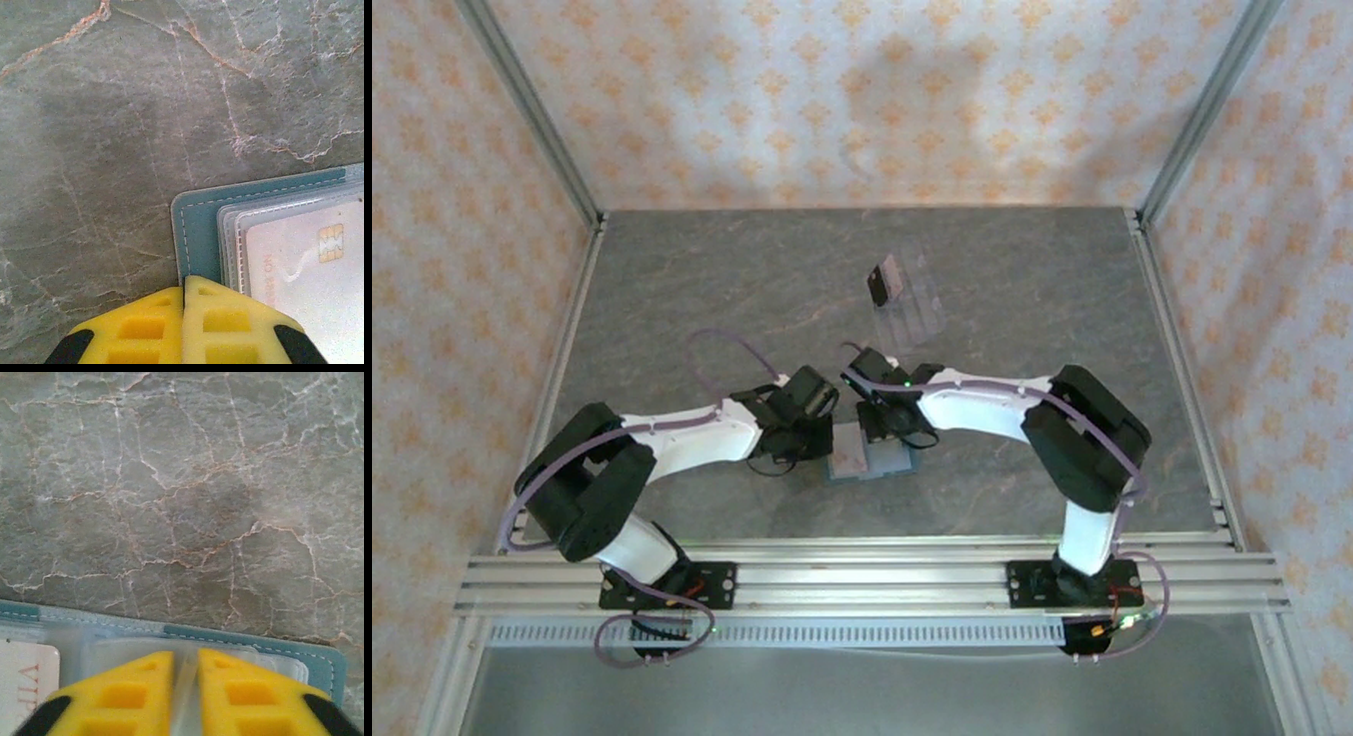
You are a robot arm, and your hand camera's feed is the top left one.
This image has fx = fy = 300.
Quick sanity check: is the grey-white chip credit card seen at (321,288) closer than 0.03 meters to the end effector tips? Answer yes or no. no
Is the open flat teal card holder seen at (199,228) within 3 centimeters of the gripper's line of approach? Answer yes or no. yes
